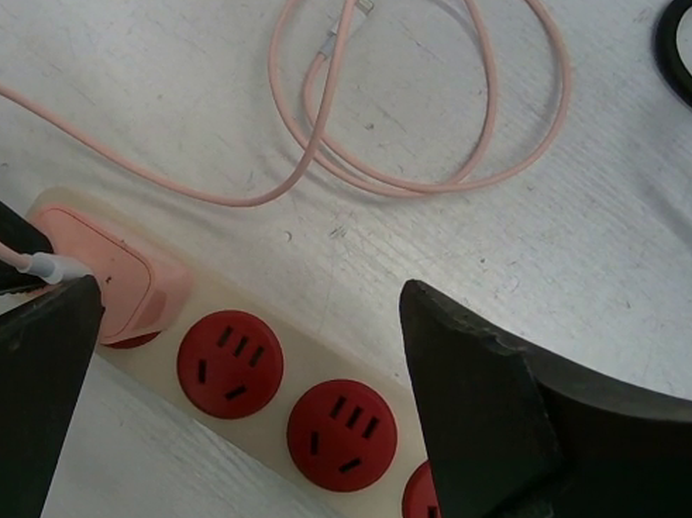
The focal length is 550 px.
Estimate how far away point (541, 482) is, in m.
0.07
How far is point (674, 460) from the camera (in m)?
0.05
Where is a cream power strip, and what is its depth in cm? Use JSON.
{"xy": [327, 421], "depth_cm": 18.7}
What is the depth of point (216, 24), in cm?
23.4
